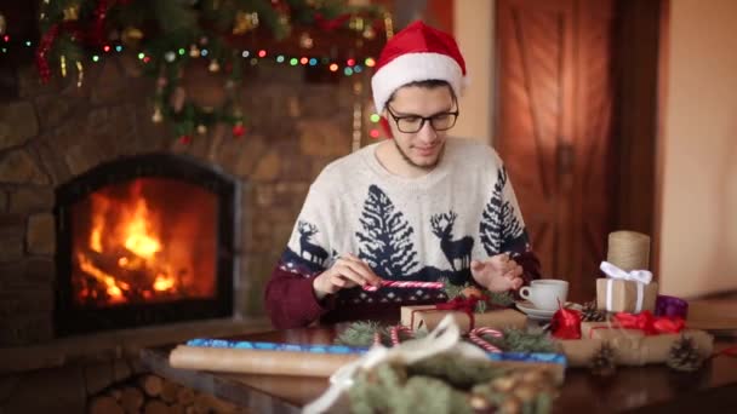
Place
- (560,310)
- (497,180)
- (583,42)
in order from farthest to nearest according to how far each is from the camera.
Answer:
1. (583,42)
2. (497,180)
3. (560,310)

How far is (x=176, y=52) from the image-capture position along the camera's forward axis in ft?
10.1

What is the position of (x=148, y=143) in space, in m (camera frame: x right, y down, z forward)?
(-0.82, -0.24, 3.25)

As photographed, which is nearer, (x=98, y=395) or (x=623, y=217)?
(x=98, y=395)

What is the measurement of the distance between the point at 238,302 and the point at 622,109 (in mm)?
2786

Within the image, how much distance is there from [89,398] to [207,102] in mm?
1174

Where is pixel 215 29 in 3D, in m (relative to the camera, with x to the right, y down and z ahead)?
(-0.55, -0.64, 3.14)

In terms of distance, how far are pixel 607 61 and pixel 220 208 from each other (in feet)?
8.81

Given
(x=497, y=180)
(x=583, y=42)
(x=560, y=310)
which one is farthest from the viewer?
(x=583, y=42)

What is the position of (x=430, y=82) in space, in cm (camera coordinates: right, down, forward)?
(15, -29, 206)

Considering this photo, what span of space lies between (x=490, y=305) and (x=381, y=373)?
2.07 ft

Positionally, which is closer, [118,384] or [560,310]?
[560,310]

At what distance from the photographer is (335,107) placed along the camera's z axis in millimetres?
3650

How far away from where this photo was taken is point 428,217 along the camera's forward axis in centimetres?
216

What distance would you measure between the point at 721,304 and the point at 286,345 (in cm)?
99

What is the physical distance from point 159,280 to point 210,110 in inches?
27.9

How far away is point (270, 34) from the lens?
129 inches

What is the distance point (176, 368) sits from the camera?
1.35 m

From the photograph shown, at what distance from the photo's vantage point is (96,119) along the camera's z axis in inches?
124

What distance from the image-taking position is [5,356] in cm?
292

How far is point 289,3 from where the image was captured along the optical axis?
3.29 m

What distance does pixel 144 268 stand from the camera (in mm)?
3395

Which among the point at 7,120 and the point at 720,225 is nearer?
the point at 7,120
